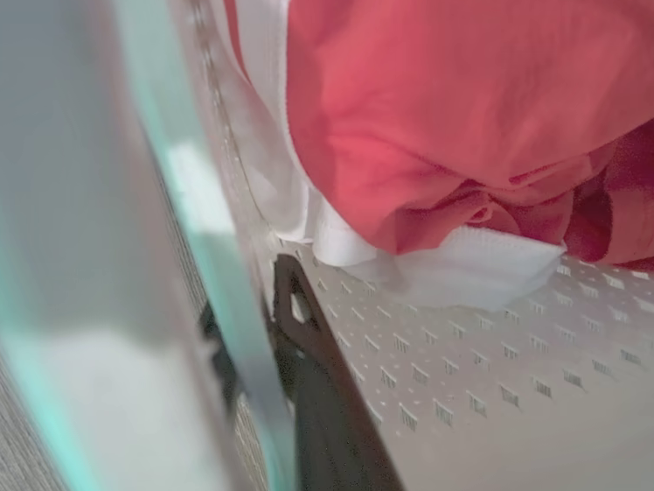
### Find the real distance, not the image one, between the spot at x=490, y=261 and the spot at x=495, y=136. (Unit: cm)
about 7.3 cm

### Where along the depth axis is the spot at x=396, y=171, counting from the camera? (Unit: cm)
about 16.0 cm

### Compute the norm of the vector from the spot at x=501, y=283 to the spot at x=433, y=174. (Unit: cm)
about 8.1 cm

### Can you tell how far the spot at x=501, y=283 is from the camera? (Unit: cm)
about 22.1 cm

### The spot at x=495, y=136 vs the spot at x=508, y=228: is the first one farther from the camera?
no

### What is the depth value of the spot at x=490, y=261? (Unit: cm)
about 21.3 cm

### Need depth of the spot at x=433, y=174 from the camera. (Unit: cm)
about 16.9 cm

